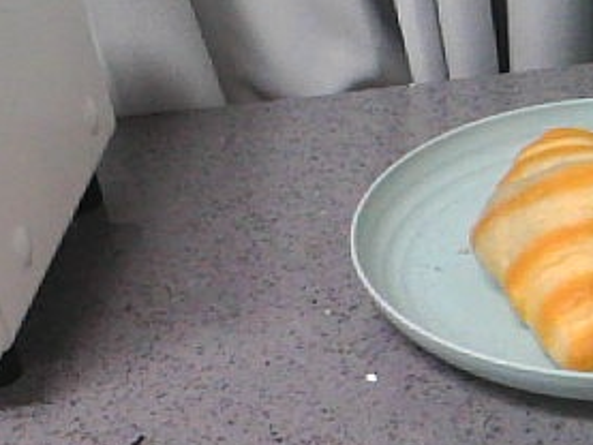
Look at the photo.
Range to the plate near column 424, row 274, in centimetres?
45.5 cm
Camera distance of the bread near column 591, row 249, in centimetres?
38.8 cm
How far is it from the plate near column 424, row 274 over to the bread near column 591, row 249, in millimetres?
84 mm
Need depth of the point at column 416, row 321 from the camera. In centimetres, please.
42.5 cm
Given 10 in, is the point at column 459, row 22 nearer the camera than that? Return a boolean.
False
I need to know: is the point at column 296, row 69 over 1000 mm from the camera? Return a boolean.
False
